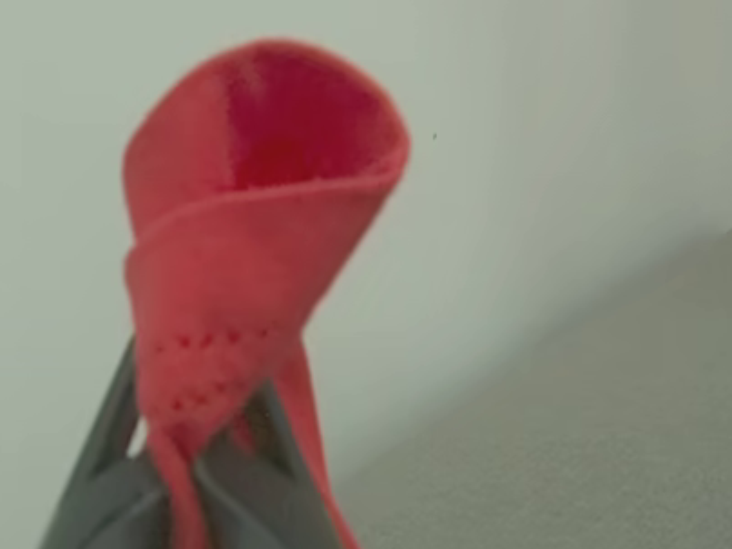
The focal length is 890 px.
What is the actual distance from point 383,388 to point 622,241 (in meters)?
0.44

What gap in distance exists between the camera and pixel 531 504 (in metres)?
0.67

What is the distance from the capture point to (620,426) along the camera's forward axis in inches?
30.04

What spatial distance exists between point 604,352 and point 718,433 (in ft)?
0.54

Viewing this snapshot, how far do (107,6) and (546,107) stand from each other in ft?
1.83

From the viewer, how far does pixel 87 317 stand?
0.63 meters

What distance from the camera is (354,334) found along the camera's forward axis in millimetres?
834

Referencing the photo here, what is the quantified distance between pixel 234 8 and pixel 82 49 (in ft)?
0.47

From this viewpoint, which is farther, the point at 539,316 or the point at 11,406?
the point at 539,316

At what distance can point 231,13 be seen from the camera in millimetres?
692

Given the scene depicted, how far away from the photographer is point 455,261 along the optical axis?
93.6 cm

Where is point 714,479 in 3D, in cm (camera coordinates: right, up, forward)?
(24.7, -14.8, 68.4)

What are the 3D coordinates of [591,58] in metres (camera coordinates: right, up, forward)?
(0.250, 0.245, 1.077)

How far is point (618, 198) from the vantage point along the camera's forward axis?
1155 mm

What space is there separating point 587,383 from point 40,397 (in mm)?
490

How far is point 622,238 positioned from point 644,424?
1.484 feet

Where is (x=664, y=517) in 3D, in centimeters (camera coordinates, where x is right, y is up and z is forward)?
(20.0, -16.6, 64.0)

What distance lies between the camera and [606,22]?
1.10m

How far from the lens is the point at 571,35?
1045 millimetres
